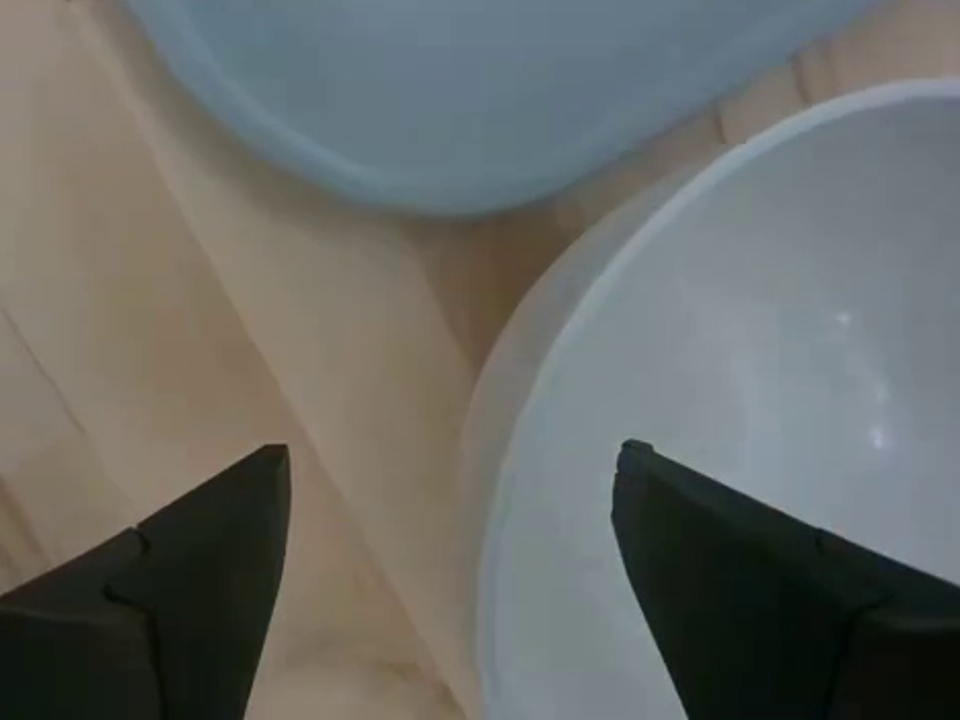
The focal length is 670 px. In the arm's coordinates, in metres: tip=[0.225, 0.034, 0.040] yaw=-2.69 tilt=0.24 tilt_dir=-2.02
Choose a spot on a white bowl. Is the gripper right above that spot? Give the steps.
White bowl: at (780, 326)
Going straight down, the gripper lands at: (389, 384)
Gap right in the image ~ 0.095 m
Gap up in the image ~ 0.013 m
Image right, in the arm's axes = (cos(yaw), sin(yaw)) = (cos(-2.69), sin(-2.69)) = (-0.900, -0.436)
Image up, in the arm's axes = (-sin(yaw), cos(yaw)) = (0.436, -0.900)
Move = gap right * image right + gap up * image up = 0.095 * (-0.900, -0.436) + 0.013 * (0.436, -0.900) = (-0.080, -0.053) m
New position = tip + move = (0.225, 0.034) + (-0.080, -0.053) = (0.145, -0.019) m
Distance to move = sqrt((-0.080)**2 + (-0.053)**2) = 0.096 m
Lined up (within 0.02 m)? 0.096 >= 0.02, so no
